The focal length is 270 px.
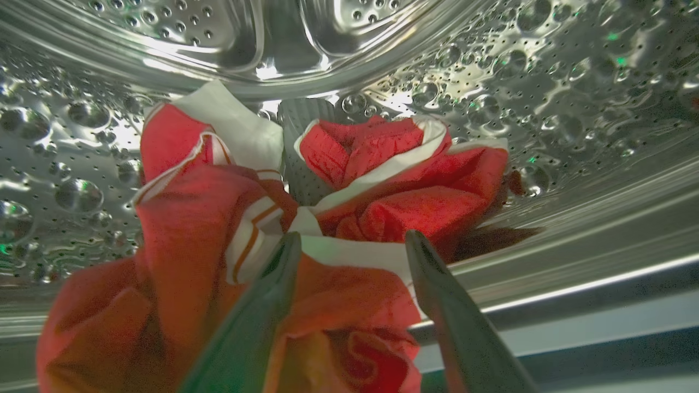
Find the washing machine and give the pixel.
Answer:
(491, 65)

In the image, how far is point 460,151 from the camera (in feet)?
0.697
